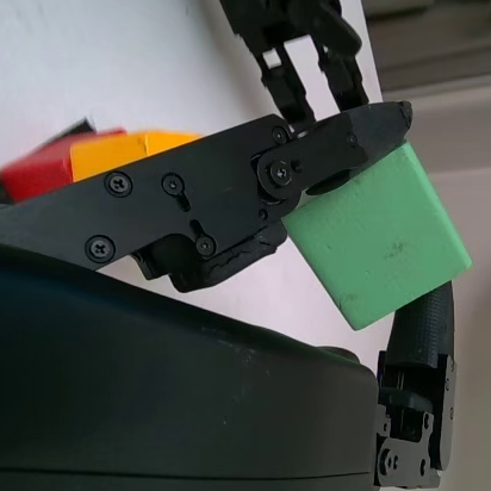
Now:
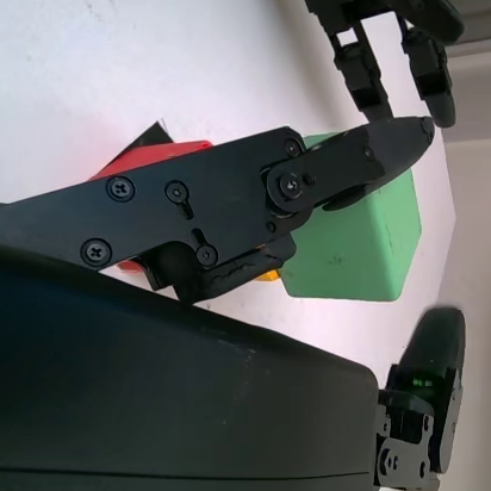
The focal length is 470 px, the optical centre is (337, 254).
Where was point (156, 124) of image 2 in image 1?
[84, 119]
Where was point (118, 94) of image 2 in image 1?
[45, 91]
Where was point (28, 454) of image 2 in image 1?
on the gripper
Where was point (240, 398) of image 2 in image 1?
on the gripper
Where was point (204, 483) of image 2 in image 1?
on the gripper
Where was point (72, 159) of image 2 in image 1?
out of view
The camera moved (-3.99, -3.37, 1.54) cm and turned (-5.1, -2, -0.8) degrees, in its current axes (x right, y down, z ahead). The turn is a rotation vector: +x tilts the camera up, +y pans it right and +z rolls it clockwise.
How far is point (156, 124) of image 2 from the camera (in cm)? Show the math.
In image 1: (84, 119)
Lens distortion: small
With the camera's turn undone = (84, 119) rotated by (5.1, 2, 0.8) degrees = (100, 72)
Shift in x = 100 − 156 = -56 px
Pixels from centre = 100 − 337 = -237 px
Depth = (focal length × move right − pixels from centre × move ahead) ÷ shift = (470 × (-3.99) − (-237) × 1.54) ÷ (-56) = (-1875.3 − (-364.98)) ÷ (-56) = -1510.32 ÷ (-56) = 27.0 cm
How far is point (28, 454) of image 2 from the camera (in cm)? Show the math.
In image 1: it moves with the camera, so can't triangulate
Estimated depth ≈ 4.8 cm
